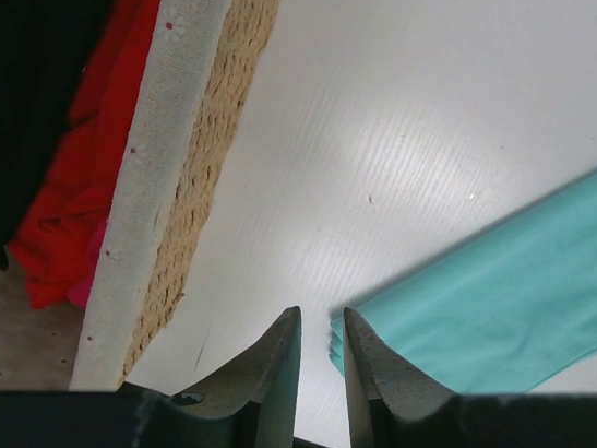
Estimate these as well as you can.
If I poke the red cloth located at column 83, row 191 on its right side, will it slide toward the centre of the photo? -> no
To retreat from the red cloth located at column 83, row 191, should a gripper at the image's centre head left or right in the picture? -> right
